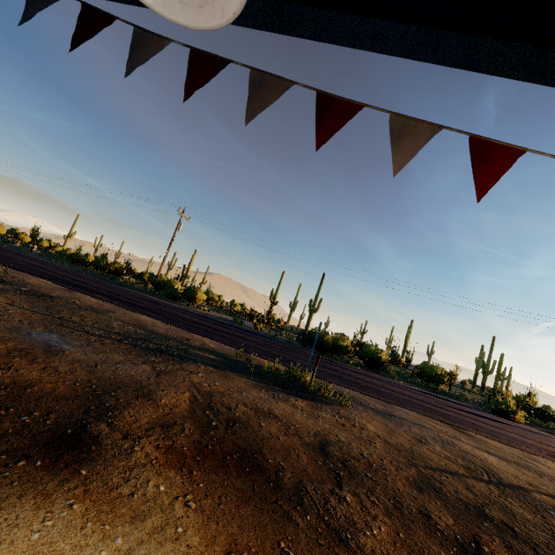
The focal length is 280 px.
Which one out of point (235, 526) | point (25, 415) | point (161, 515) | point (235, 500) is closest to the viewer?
point (161, 515)

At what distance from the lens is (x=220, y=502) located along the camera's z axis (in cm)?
257

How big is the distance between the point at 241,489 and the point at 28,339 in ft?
14.8

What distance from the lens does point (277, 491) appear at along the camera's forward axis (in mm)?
3002

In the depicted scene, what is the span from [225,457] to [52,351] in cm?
353

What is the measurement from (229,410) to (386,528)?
2.53 meters

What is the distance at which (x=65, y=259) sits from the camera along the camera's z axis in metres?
25.0

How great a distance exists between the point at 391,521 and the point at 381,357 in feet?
61.0

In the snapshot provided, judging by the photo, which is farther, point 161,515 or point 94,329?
point 94,329

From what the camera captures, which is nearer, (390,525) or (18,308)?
(390,525)

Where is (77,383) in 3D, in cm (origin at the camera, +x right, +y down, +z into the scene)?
(-277, 147, 391)

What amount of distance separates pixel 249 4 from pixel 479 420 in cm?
1539

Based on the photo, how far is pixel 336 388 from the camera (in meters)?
8.89

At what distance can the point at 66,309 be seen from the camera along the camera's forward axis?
7626 millimetres

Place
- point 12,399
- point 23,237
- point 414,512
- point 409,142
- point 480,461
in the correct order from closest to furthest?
point 409,142, point 12,399, point 414,512, point 480,461, point 23,237

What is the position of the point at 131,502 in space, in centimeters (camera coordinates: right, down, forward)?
(-115, 178, 224)

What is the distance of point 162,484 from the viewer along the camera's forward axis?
8.25 ft

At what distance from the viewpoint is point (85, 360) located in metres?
4.71

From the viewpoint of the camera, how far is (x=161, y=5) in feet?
2.93

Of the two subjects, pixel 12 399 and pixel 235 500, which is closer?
pixel 235 500

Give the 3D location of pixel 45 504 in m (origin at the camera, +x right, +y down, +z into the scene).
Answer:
(-1.64, 1.60, 2.01)

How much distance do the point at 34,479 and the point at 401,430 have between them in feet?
22.4

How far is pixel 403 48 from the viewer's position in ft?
6.73
